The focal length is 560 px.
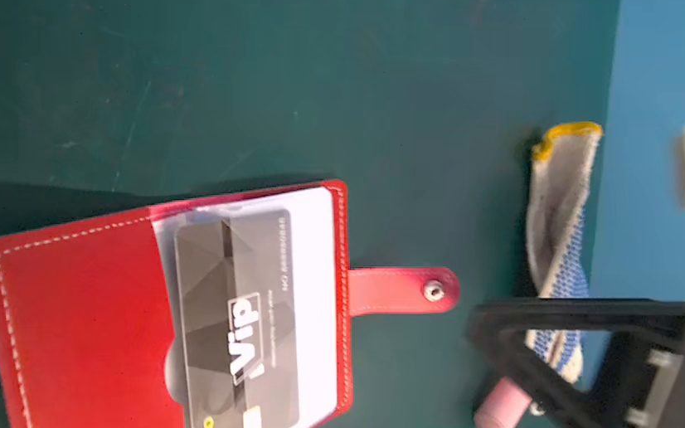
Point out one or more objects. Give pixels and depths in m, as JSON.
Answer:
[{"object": "glossy dark credit card", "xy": [238, 340], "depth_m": 0.201}, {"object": "pink cylinder", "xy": [502, 412], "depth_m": 0.379}, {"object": "dotted knit glove", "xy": [563, 227], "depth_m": 0.386}]

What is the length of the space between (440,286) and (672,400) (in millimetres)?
100

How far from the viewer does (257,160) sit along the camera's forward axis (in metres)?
0.212

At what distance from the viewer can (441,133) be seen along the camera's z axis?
31.3 cm

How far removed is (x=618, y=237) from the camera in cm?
57.4

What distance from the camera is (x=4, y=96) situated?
0.144 m

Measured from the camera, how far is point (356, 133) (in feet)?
0.835

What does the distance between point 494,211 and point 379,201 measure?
0.425 ft

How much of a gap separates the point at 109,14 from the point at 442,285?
17.2 centimetres

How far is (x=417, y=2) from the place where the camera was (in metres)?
0.282

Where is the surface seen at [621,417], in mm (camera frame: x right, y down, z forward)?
(98, 67, 195)

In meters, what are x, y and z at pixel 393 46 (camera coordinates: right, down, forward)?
(0.024, -0.074, 0.270)

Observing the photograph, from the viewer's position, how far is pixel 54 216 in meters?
0.156

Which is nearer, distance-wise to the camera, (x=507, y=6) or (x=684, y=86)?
(x=507, y=6)

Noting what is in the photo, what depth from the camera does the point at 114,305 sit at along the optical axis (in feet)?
0.537

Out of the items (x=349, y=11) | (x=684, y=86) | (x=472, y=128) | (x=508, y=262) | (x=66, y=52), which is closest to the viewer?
(x=66, y=52)

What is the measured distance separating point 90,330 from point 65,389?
1.6 cm

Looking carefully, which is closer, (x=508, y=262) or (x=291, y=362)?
(x=291, y=362)
